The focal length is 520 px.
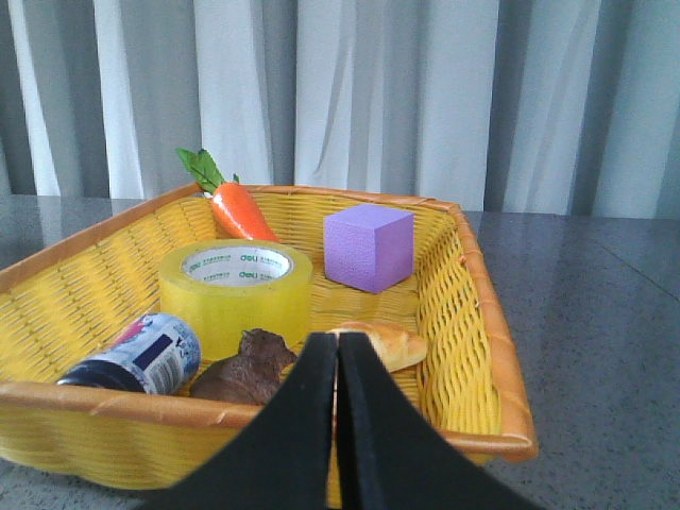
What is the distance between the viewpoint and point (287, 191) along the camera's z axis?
1.850 ft

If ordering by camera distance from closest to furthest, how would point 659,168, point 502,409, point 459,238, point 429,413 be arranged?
1. point 502,409
2. point 429,413
3. point 459,238
4. point 659,168

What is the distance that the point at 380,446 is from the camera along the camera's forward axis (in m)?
0.069

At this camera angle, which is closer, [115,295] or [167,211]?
[115,295]

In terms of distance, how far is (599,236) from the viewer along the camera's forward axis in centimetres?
67.9

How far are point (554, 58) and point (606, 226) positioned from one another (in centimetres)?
23.5

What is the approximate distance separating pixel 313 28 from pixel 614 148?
46.1 centimetres

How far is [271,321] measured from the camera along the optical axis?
1.133 ft

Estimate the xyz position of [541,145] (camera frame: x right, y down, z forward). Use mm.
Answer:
(285, -136, 733)

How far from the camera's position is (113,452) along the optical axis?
8.67 inches

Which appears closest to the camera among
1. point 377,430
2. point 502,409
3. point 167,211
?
point 377,430

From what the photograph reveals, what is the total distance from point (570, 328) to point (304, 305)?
22.4cm

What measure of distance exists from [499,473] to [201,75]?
620mm

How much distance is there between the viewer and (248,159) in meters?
0.745

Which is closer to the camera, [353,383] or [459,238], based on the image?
[353,383]

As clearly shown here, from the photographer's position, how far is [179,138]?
764 mm

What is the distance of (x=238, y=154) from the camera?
0.745 metres

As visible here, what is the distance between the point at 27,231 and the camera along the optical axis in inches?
24.82

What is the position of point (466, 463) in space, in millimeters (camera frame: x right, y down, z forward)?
(16, 27, 64)

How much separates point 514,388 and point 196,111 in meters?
0.647

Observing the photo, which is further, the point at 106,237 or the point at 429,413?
the point at 106,237

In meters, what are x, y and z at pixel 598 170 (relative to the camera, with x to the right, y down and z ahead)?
(0.392, -0.108, 0.789)

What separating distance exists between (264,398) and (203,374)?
0.135ft
